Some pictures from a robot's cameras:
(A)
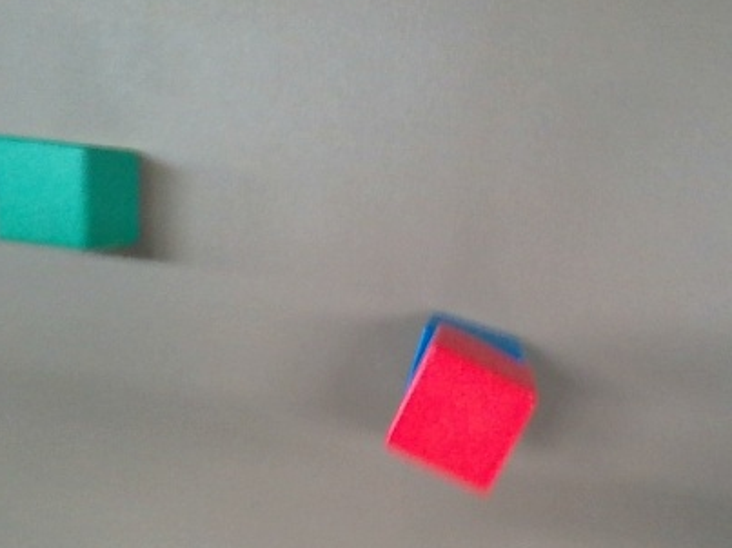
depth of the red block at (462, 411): 30 cm
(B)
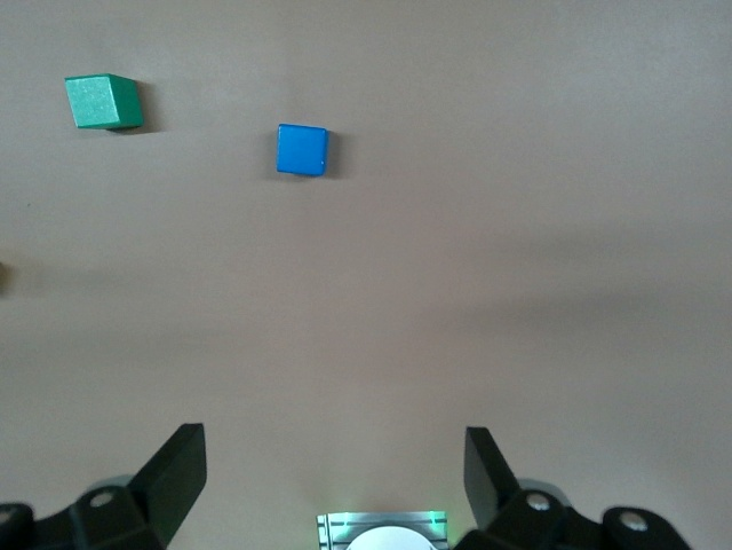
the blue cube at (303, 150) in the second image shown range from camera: 46 cm
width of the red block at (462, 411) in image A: 5 cm
